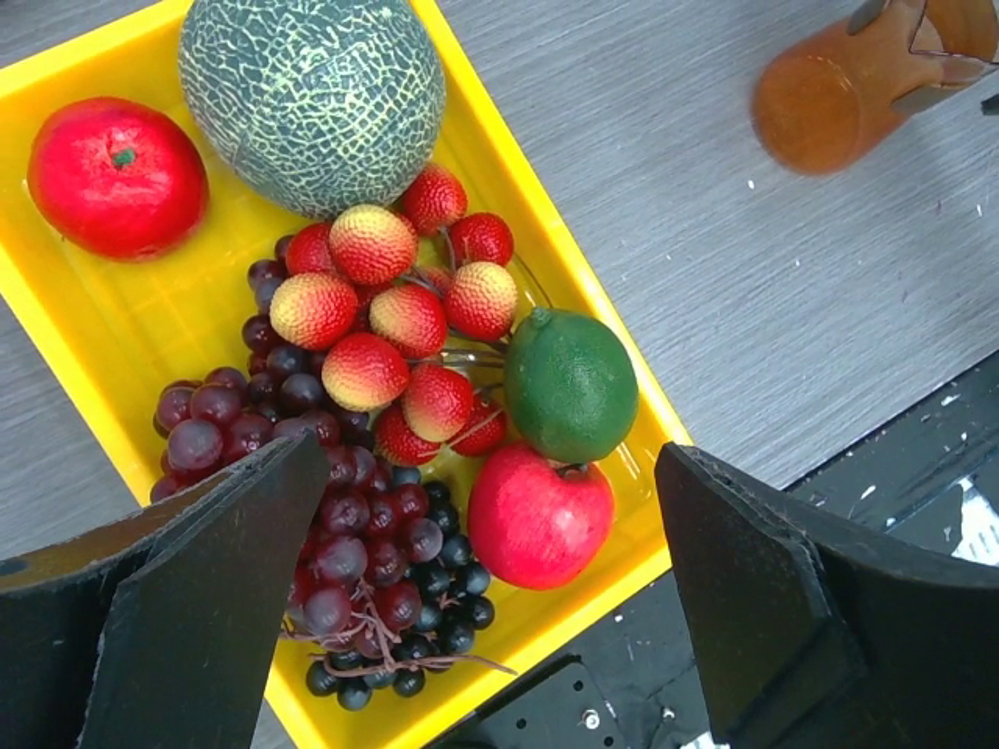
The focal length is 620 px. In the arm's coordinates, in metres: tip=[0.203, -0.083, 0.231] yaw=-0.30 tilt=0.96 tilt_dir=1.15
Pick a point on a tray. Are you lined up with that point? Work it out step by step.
Tray: at (116, 328)
Spot straight below the gripper: (436, 436)
Offset right in the image ≈ -0.168 m
Offset up in the image ≈ 0.057 m
Image right, in the arm's axes = (cos(yaw), sin(yaw)) = (cos(-0.30), sin(-0.30)) = (0.955, -0.296)
Image up, in the arm's axes = (-sin(yaw), cos(yaw)) = (0.296, 0.955)
Move = offset right * image right + offset up * image up = -0.168 * (0.955, -0.296) + 0.057 * (0.296, 0.955) = (-0.144, 0.104) m
Target = tip + move = (0.203, -0.083) + (-0.144, 0.104) = (0.059, 0.021) m
Distance to move = sqrt((-0.144)^2 + 0.104^2) = 0.178 m
Lined up (within 0.02 m)? 0.178 >= 0.02, so no
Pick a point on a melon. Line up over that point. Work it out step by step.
Melon: at (314, 94)
Spot straight below the gripper: (436, 436)
Offset right in the image ≈ -0.055 m
Offset up in the image ≈ 0.139 m
Image right, in the arm's axes = (cos(yaw), sin(yaw)) = (cos(-0.30), sin(-0.30)) = (0.955, -0.296)
Image up, in the arm's axes = (-sin(yaw), cos(yaw)) = (0.296, 0.955)
Move = offset right * image right + offset up * image up = -0.055 * (0.955, -0.296) + 0.139 * (0.296, 0.955) = (-0.011, 0.149) m
Target = tip + move = (0.203, -0.083) + (-0.011, 0.149) = (0.192, 0.066) m
Distance to move = sqrt((-0.011)^2 + 0.149^2) = 0.149 m
Lined up to begin with (within 0.02 m)? 0.149 >= 0.02, so no
